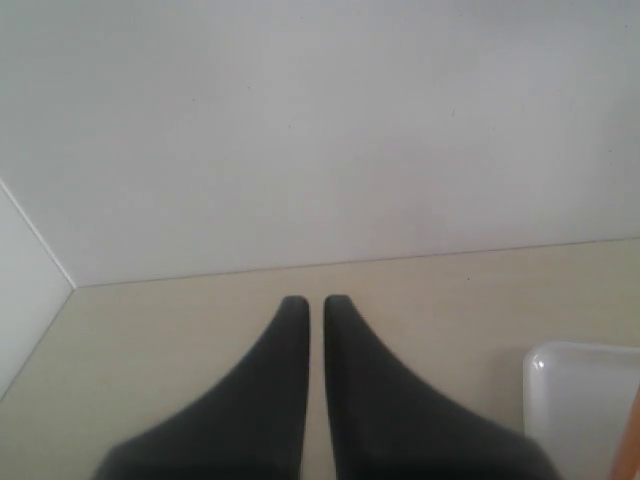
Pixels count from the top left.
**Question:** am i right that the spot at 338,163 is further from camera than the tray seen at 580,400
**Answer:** yes

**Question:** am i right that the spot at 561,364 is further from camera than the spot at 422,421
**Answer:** yes

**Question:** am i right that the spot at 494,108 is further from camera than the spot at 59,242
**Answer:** no

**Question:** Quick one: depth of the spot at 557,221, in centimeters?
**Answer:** 50 cm from the camera.

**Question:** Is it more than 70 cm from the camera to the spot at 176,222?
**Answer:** no

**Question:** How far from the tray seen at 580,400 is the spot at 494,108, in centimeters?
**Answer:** ~25 cm

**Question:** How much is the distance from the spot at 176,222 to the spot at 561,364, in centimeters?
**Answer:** I get 40 cm.

